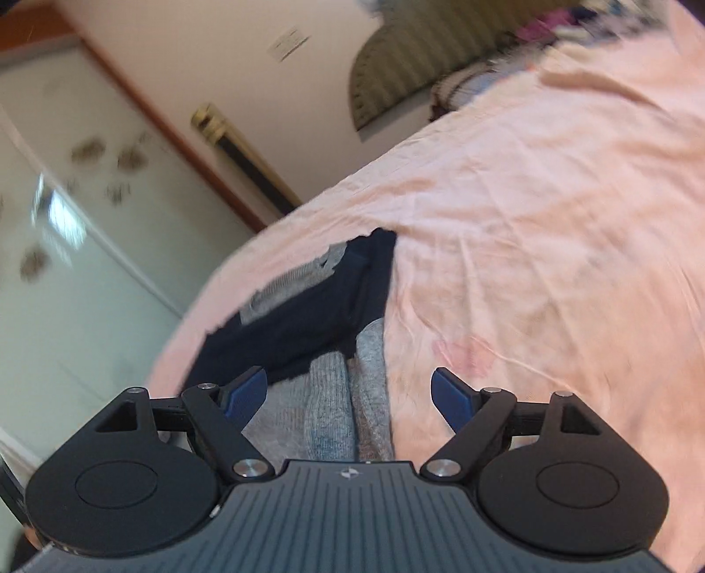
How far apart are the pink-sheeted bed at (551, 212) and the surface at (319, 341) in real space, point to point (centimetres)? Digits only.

23.1

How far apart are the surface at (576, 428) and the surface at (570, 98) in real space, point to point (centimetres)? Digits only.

45.6

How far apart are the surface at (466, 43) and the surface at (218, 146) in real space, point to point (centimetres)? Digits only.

113.1

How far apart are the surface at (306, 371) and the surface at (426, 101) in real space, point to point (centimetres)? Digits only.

133.3

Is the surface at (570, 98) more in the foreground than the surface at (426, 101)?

yes

